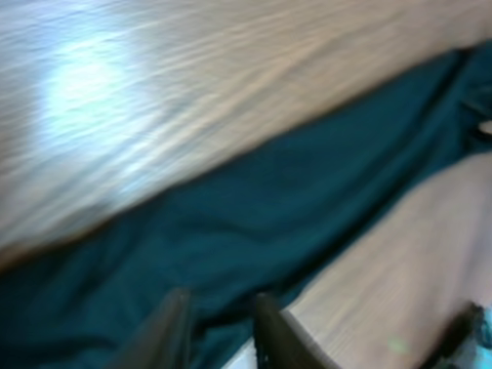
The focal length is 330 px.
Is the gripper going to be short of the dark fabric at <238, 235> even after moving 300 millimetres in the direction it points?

No.

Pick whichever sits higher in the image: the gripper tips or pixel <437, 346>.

The gripper tips.

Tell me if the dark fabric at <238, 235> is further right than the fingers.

Yes.

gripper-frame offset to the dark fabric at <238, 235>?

12 millimetres right / 91 millimetres down / 165 millimetres forward.

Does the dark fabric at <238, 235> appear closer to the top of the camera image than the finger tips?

Yes.

